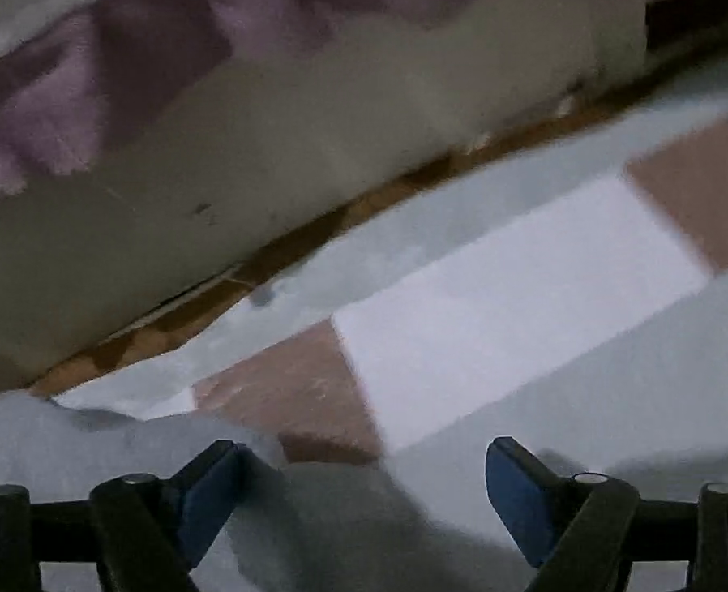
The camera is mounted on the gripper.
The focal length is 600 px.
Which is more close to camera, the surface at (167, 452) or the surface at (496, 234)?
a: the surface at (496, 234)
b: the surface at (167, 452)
b
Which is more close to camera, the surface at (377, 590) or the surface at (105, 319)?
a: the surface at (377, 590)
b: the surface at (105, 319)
a
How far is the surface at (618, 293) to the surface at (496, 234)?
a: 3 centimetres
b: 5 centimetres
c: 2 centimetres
b
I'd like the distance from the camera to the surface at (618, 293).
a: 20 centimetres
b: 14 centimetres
a
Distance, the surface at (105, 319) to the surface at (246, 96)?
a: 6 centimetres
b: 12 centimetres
b
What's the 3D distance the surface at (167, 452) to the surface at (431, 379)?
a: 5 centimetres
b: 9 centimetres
b
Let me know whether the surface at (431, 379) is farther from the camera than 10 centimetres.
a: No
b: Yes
b
